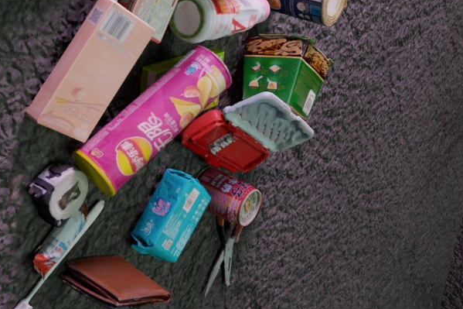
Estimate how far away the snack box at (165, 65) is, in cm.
98.0
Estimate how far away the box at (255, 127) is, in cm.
107.6
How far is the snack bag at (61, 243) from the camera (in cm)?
87.1
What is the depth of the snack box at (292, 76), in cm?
109.4
